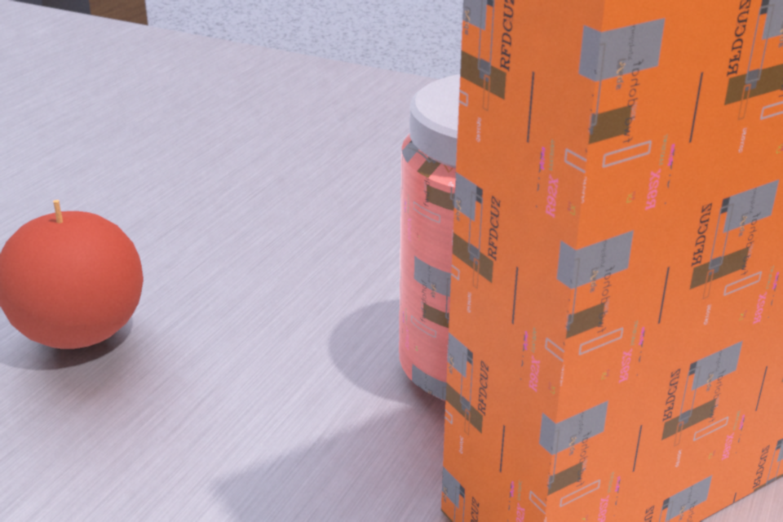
Q: Could you check which is nearer to the camera, the surface at column 633, row 289 or the surface at column 461, row 388?
A: The surface at column 633, row 289.
Q: Camera distance of the surface at column 639, row 210? Roughly is fine. Say it as you would aloud.
A: Twenty-seven centimetres.
Q: How much distance separates the camera from the surface at column 433, row 289? Roughly is fine. Say it as you would aloud.
A: Forty centimetres.
Q: What is the depth value of the surface at column 454, row 68? Roughly is fine. Say it as you would aloud.
A: Two hundred ninety-three centimetres.
Q: Let me know whether the surface at column 17, row 391 is farther from the camera than 100 centimetres. Answer yes or no.
A: No.
Q: what depth is the surface at column 554, row 275 at
Roughly is fine. Say it as you would aloud.
A: Twenty-eight centimetres.
Q: Find the real distance, not the image one, between the surface at column 461, row 388 and the surface at column 433, row 289. Roughly is fine. Say it as you would aloud.
A: Seven centimetres.
